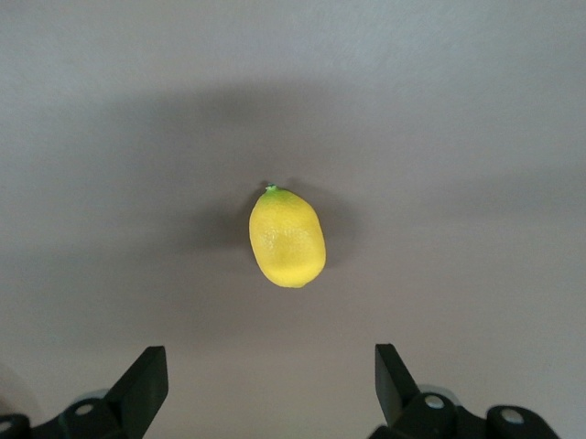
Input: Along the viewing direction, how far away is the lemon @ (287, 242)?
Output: 29.0 cm
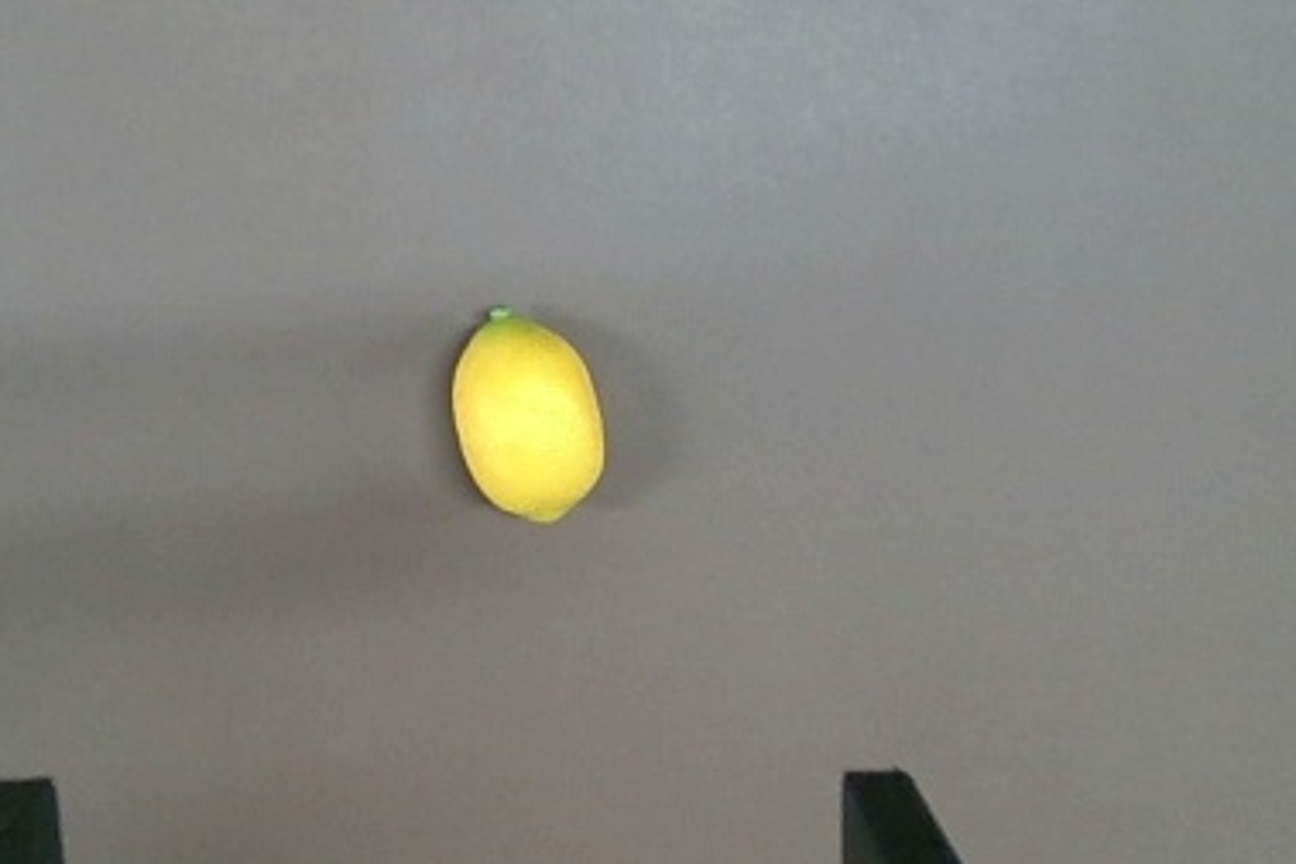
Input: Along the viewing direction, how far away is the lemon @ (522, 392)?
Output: 55.6 cm
